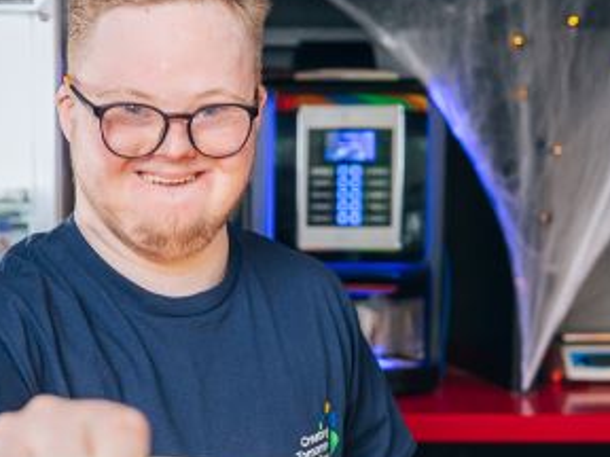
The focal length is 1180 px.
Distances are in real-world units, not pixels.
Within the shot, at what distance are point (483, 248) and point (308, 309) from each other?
1567 mm

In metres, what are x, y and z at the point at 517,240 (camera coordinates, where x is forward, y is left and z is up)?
(2.76, -0.48, -0.03)

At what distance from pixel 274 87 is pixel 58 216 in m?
0.60

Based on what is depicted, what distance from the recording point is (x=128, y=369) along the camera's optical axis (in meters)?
1.36

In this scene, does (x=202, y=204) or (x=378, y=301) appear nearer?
(x=202, y=204)

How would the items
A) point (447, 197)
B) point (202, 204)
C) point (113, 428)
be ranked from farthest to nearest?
point (447, 197), point (202, 204), point (113, 428)

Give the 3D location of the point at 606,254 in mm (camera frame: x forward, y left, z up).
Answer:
(3507, -852, -81)

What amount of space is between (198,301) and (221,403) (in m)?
0.13

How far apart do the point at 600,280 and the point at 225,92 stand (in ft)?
7.87

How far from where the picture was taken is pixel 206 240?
1.37 metres

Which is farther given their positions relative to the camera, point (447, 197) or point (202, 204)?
point (447, 197)

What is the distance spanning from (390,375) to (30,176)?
102 centimetres

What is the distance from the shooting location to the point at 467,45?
2.73 m

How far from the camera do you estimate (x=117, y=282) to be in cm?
139

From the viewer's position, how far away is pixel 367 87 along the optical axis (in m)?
2.75

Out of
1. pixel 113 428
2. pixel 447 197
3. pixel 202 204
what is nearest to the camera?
pixel 113 428

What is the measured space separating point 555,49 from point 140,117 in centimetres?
164

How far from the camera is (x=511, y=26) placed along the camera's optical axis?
2.74 meters

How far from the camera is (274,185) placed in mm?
2714

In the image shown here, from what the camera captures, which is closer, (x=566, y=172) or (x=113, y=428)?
(x=113, y=428)

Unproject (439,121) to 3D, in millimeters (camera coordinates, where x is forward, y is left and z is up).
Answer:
(2784, -301, 241)

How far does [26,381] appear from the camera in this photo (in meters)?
1.29

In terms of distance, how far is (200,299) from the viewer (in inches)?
56.0
